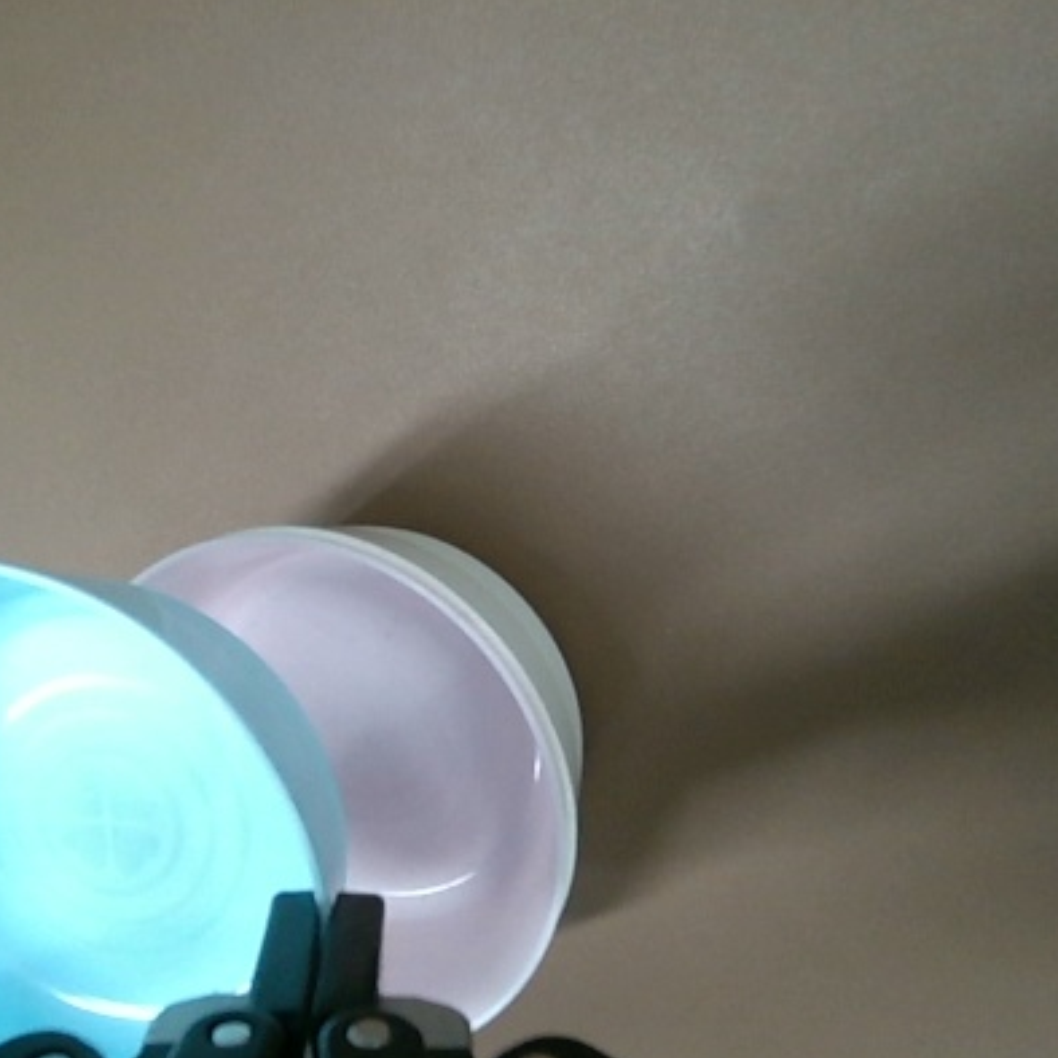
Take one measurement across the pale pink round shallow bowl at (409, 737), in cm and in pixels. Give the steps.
True size: about 10.8 cm
Edge pixels: (295, 528), (550, 942)
Size in the image = sqrt((550 - 295)^2 + (942 - 528)^2) = 486 px
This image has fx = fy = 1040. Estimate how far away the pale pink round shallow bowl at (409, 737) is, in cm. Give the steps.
Distance from the camera = focal length * true size / size in the image = 1040 * 10.8 / 486 = 23.1 cm
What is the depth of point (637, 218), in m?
0.210
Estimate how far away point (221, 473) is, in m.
0.266
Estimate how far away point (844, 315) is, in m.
0.199
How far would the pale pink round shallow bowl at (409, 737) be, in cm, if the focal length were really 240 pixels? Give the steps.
Distance from the camera = focal length * true size / size in the image = 240 * 10.8 / 486 = 5.3 cm
